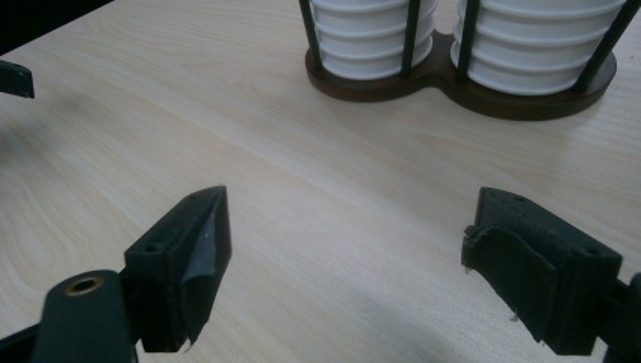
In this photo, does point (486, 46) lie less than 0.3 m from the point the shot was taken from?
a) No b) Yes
b) Yes
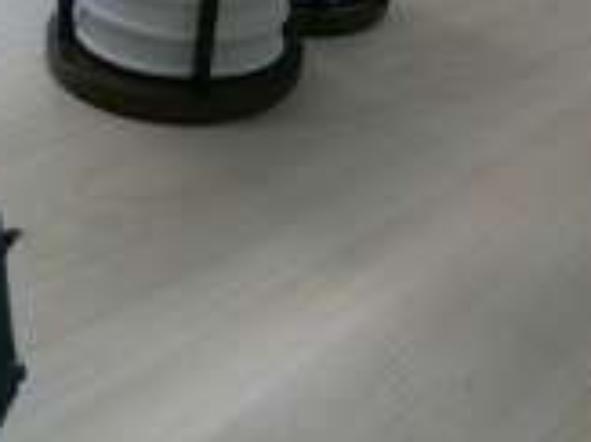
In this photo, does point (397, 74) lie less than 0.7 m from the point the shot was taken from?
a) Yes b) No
a) Yes
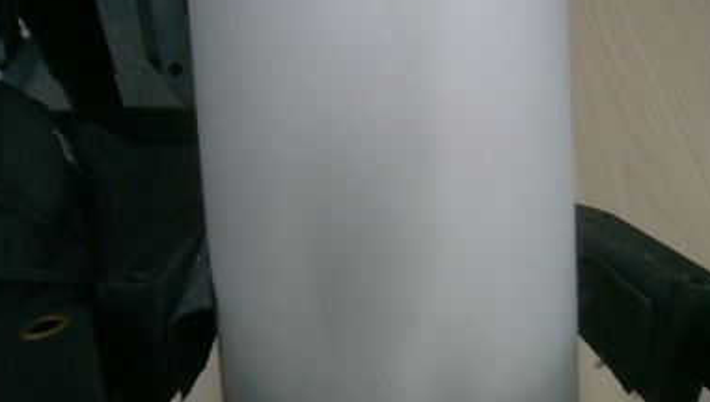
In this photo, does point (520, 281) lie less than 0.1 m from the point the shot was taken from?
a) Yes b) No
a) Yes
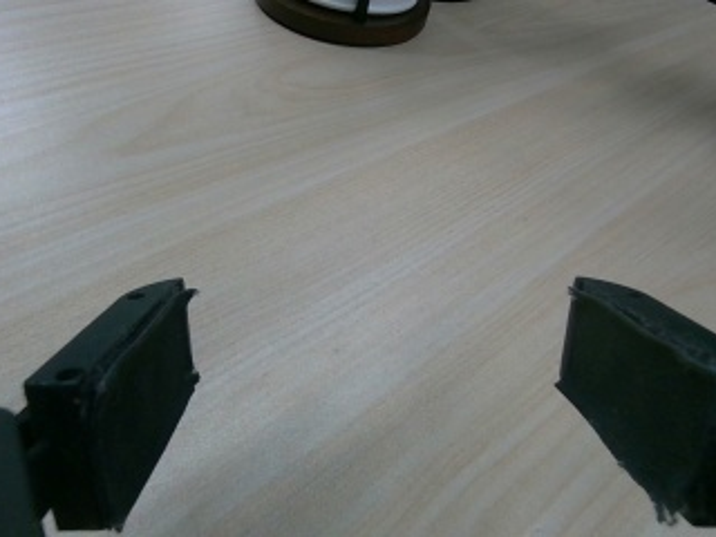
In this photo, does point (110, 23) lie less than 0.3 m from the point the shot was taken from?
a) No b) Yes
b) Yes
